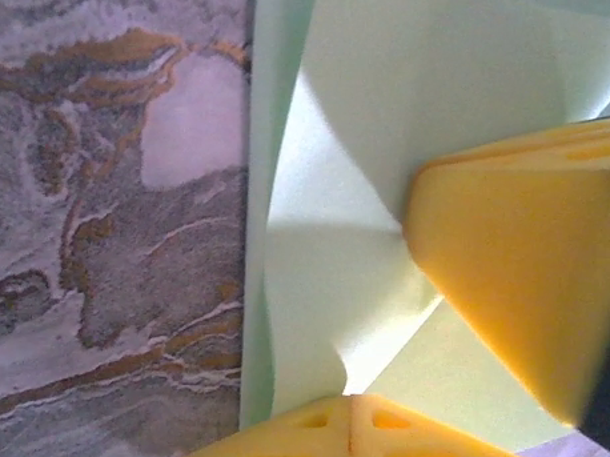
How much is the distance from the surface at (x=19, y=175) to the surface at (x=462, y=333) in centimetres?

8.2 cm.

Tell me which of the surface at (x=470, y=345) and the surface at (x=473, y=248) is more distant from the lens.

The surface at (x=470, y=345).

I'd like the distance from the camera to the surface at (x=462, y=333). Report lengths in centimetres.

10.5 cm.

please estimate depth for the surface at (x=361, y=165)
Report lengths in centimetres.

8.3 cm.

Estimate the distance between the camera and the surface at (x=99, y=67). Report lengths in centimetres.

6.5 cm.

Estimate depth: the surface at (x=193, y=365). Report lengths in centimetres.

8.2 cm.

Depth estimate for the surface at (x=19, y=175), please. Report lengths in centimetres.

6.4 cm.

